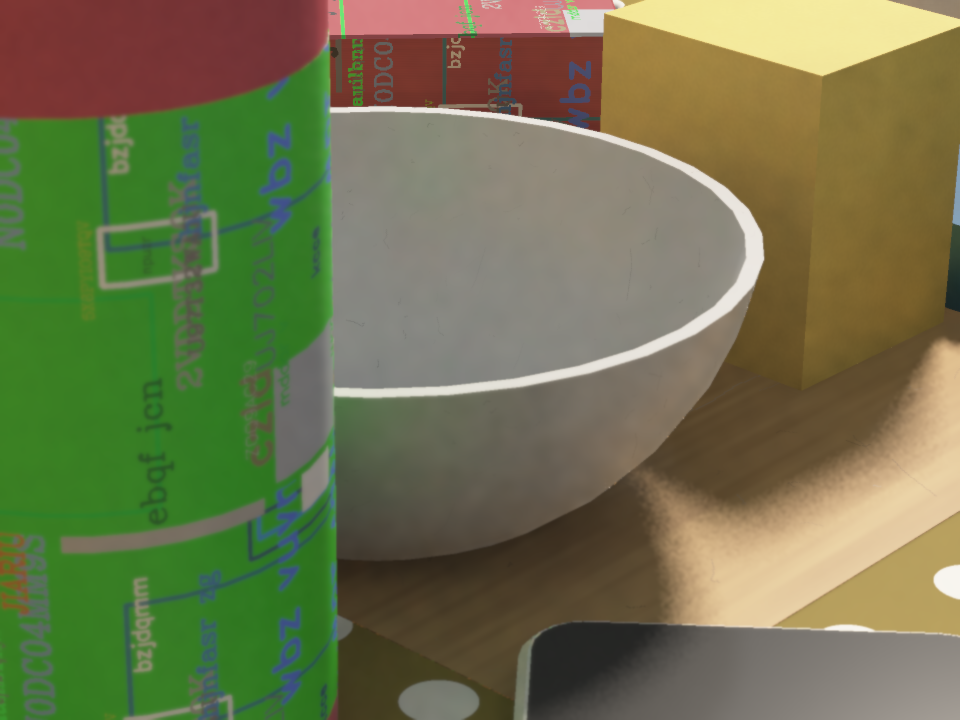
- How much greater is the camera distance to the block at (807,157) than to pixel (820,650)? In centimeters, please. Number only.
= 8.7
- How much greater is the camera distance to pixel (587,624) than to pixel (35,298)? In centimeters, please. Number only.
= 9.3
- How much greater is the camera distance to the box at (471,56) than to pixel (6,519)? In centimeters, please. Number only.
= 29.6
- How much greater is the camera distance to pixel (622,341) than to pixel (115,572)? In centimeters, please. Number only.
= 15.1
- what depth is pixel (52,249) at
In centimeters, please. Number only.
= 32.6
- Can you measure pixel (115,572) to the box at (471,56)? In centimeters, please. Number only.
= 31.3
